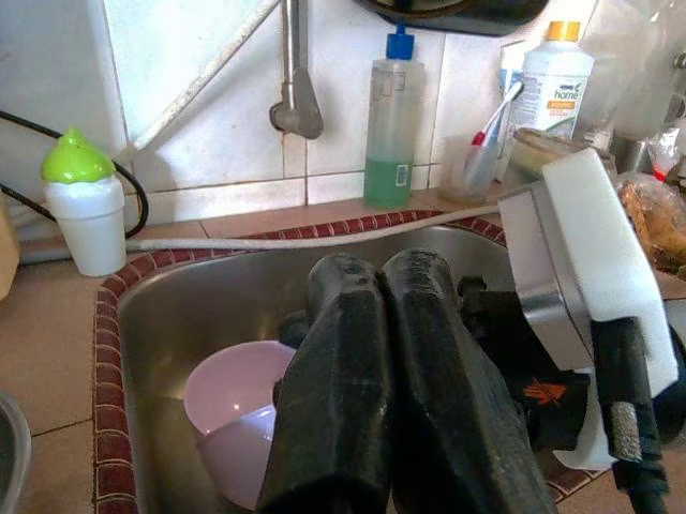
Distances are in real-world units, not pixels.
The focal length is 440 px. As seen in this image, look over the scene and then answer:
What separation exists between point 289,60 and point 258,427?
35.2 centimetres

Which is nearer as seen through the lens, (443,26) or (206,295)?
(206,295)

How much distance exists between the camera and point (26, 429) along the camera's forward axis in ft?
0.617

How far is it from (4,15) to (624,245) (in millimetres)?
459

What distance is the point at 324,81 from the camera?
0.498 m

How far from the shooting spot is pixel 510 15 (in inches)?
21.35

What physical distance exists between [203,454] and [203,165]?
0.959ft

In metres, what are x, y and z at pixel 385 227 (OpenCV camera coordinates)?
(0.046, -0.035, 0.511)

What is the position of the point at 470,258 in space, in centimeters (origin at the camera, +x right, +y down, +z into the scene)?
(15.0, 0.2, 52.4)

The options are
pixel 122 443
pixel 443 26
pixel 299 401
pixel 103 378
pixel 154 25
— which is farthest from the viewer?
pixel 443 26

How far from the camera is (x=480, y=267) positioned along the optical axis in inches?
20.27

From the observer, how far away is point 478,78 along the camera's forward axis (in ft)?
1.984

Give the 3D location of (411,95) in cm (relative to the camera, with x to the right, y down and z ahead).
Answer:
(7.4, -18.6, 49.7)

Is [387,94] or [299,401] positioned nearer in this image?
[299,401]

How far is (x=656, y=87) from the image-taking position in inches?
25.68

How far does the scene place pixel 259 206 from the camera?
513 mm

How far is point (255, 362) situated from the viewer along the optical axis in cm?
39.6

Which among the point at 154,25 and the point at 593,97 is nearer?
the point at 154,25

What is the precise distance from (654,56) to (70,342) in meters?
0.812

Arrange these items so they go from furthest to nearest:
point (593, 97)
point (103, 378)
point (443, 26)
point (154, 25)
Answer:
point (593, 97) > point (443, 26) > point (154, 25) > point (103, 378)

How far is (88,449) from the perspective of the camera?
215mm

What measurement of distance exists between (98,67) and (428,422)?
0.447m

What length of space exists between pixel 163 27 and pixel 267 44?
0.101 meters
